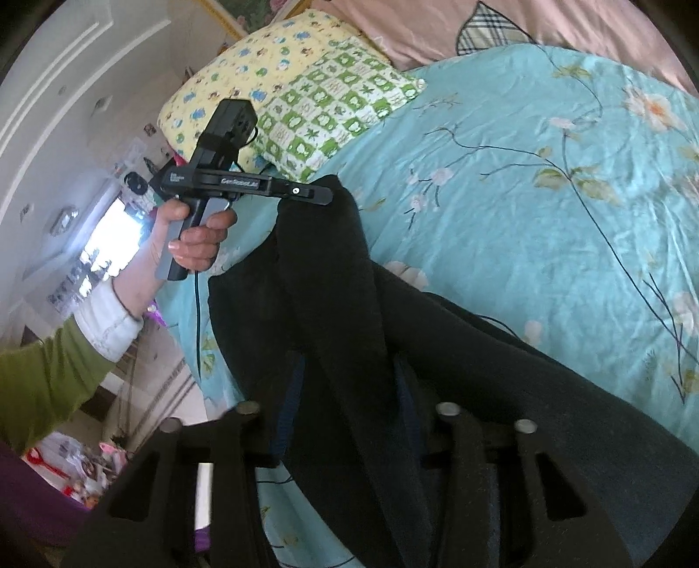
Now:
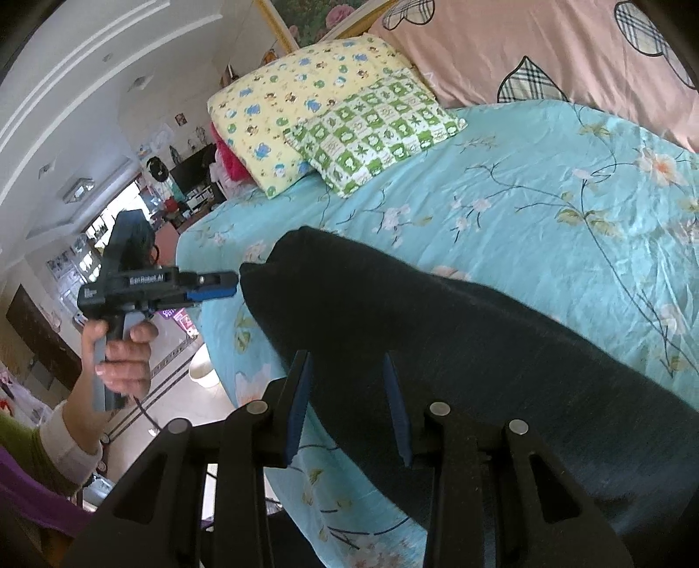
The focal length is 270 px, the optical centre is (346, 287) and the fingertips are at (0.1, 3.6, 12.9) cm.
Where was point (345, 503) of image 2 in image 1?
[291, 540]
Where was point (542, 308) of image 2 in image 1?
[514, 314]
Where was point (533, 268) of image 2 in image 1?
[504, 256]
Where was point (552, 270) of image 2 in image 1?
[529, 256]
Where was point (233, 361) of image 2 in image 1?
[202, 386]
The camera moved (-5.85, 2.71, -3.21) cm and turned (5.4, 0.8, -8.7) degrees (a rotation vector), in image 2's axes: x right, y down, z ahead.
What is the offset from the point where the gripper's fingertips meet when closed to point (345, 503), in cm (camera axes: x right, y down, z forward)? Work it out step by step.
Same point in image 1: (291, 540)
Lens distortion: too large to triangulate
Estimated depth ≈ 12.7 cm
Right of the camera ≈ -0.1 cm
Down from the camera ≈ 13.4 cm
Offset = (right, down, depth) - fingertips = (-0.1, 13.4, 12.7) - (0.1, 3.6, 12.9) = (-0.2, 9.8, -0.2) cm
If I closed now, would that point be between the fingertips? no
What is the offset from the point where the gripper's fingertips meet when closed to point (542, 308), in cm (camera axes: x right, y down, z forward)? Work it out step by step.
Same point in image 1: (514, 314)
Lens distortion: large, but it has little effect on this depth
Corrected for the turn = (514, 314) rotated by (-5.4, -0.8, 8.7) degrees = (504, 365)
Disparity in y = 365 - 308 = 57 px
Pixels from centre = 365 - 287 = 78 px
Depth = (focal length * move down - pixels from centre * move ahead) / disparity = (270 * 2.71 - 78 * (-3.21)) / 57 = (731.7 - (-250.38)) / 57 = 982.08 / 57 = 17.2 cm
Right of the camera ≈ 15.5 cm
Down from the camera ≈ 1.6 cm
Offset = (right, down, depth) - fingertips = (15.5, 1.6, 17.2) - (0.1, 3.6, 12.9) = (15.4, -2.0, 4.3) cm
If I closed now, would that point be between the fingertips? no
